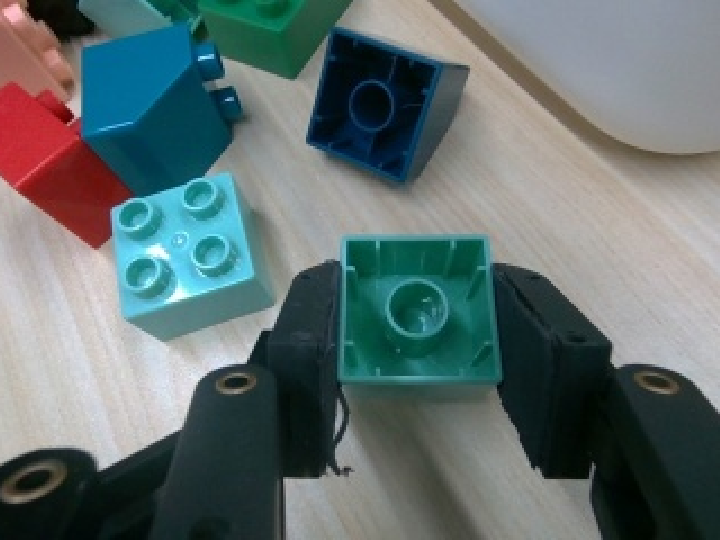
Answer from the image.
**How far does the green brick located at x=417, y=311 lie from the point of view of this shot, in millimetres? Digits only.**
101

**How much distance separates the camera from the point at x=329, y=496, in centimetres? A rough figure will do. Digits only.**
11

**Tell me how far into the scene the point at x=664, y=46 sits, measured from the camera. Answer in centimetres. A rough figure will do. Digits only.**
10

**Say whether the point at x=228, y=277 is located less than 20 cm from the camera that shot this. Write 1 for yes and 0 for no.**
1

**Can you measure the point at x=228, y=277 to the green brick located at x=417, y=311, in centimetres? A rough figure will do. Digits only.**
4

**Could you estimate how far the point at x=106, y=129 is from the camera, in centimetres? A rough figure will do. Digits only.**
12

